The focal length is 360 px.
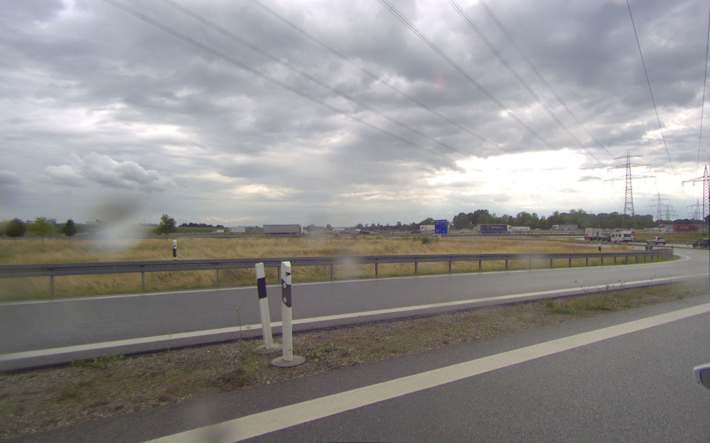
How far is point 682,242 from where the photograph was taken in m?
57.6

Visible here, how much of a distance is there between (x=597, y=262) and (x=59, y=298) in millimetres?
24538

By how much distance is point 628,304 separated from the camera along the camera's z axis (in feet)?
23.4

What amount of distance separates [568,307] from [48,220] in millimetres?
84422

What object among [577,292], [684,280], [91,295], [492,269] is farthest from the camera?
[492,269]

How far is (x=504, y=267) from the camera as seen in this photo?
658 inches

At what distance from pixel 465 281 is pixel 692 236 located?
277 ft

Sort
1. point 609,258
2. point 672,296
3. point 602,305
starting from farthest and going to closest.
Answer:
point 609,258 → point 672,296 → point 602,305

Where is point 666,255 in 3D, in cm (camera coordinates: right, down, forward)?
(2730, 267, 3223)

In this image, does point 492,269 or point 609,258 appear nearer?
point 492,269

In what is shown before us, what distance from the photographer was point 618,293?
28.6 feet

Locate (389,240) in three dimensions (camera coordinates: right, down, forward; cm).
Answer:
(432, 211, 4951)

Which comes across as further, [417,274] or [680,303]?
[417,274]

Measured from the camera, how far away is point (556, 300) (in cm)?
810

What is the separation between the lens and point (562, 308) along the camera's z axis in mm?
6985

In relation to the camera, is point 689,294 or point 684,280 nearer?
point 689,294

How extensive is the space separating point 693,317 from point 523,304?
8.83ft

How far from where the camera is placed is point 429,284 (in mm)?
10756

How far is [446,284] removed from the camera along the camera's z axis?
416 inches

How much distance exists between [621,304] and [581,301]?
74cm

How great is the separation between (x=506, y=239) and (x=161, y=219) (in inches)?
2852

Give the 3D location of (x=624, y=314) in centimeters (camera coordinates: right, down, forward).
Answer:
(455, 148, 621)

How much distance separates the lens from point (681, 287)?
9.41 m
